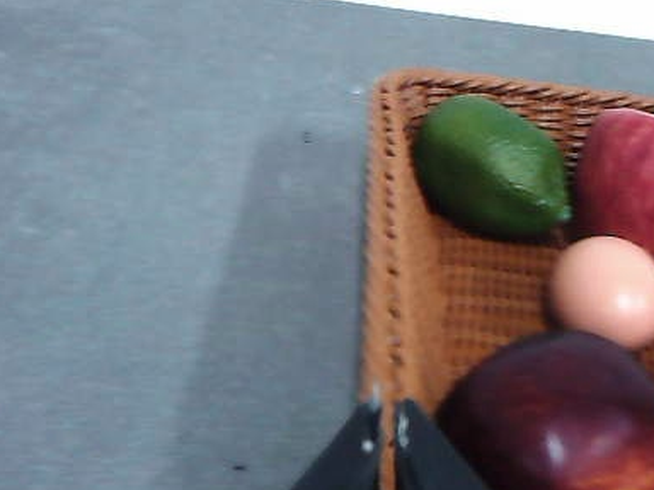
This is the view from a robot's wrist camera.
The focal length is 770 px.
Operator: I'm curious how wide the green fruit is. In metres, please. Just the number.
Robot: 0.059
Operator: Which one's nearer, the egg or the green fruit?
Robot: egg
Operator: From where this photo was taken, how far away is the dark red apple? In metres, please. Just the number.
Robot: 0.197
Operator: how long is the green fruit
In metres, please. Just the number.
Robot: 0.083
